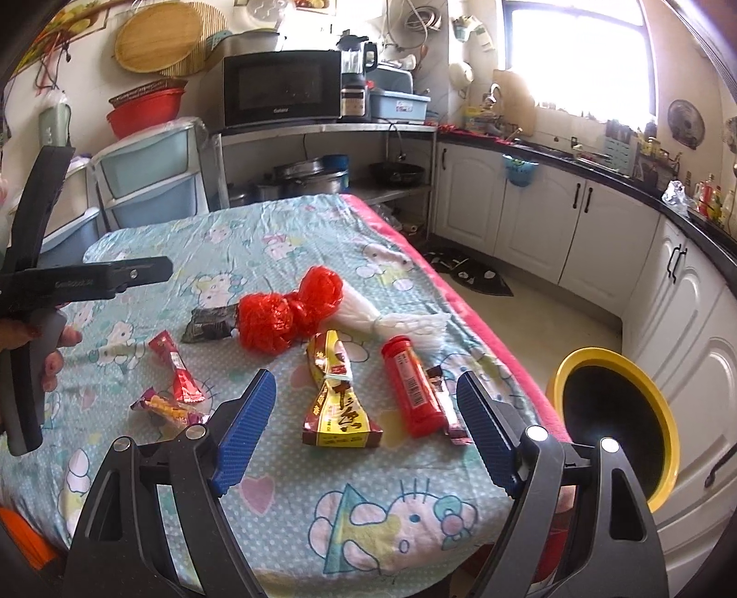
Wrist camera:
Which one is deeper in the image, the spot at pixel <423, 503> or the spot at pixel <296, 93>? the spot at pixel <296, 93>
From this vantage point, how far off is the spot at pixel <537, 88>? 46.8 inches
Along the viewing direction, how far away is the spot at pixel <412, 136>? 57.0 inches
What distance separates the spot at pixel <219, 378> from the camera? 9.7 inches
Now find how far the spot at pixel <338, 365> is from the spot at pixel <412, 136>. 63.7 inches
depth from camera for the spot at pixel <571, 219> 41.1 inches
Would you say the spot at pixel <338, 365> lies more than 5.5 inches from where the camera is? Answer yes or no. yes
